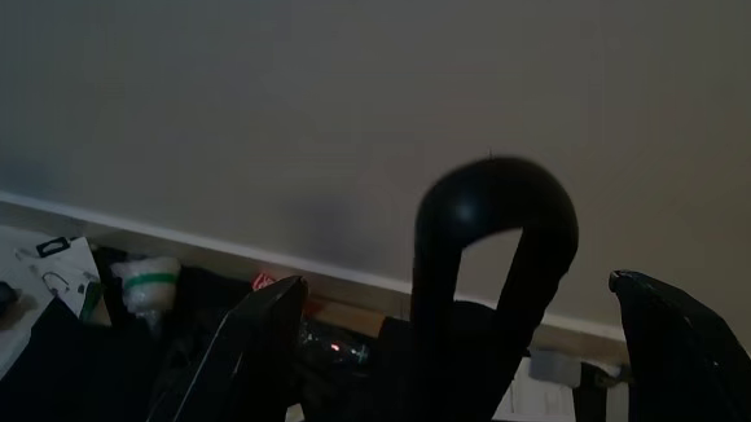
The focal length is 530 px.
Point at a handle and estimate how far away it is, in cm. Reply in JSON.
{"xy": [493, 196], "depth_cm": 7.1}
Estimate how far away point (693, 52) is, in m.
0.384
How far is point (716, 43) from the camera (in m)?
0.375
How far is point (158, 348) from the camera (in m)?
0.799
